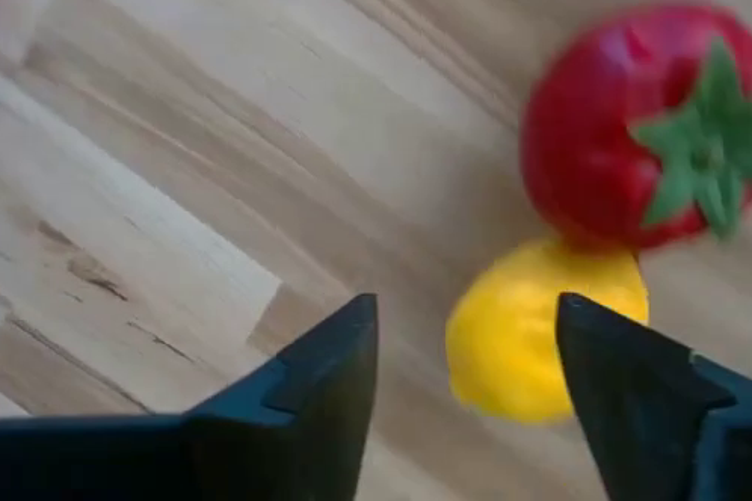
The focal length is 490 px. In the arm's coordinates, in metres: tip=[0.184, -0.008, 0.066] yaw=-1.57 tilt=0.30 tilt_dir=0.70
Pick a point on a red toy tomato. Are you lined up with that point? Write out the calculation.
Red toy tomato: pixel (665, 106)
Spot straight below the gripper: (491, 271)
Gap right in the picture ≈ 0.039 m
Gap up in the picture ≈ 0.045 m
Picture right, in the arm's axes = (cos(yaw), sin(yaw)) = (cos(-1.57), sin(-1.57)) = (0.001, -1.000)
Picture up, in the arm's axes = (-sin(yaw), cos(yaw)) = (1.000, 0.001)
Move = gap right * picture right + gap up * picture up = 0.039 * (0.001, -1.000) + 0.045 * (1.000, 0.001) = (0.045, -0.039) m
Target = tip + move = (0.184, -0.008) + (0.045, -0.039) = (0.229, -0.047) m
Length of the move = sqrt(0.045^2 + (-0.039)^2) = 0.060 m
Lined up (within 0.02 m)? 0.060 >= 0.02, so no
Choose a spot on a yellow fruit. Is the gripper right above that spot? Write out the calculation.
Yellow fruit: pixel (500, 337)
Spot straight below the gripper: (491, 271)
Gap right in the picture ≈ 0.003 m
Gap up in the picture ≈ -0.018 m
Picture right, in the arm's axes = (cos(yaw), sin(yaw)) = (cos(-1.57), sin(-1.57)) = (0.001, -1.000)
Picture up, in the arm's axes = (-sin(yaw), cos(yaw)) = (1.000, 0.001)
Move = gap right * picture right + gap up * picture up = 0.003 * (0.001, -1.000) + (-0.018) * (1.000, 0.001) = (-0.018, -0.003) m
Target = tip + move = (0.184, -0.008) + (-0.018, -0.003) = (0.166, -0.011) m
Length of the move = sqrt((-0.018)^2 + (-0.003)^2) = 0.018 m
Lined up (within 0.02 m)? 0.018 < 0.02, so yes
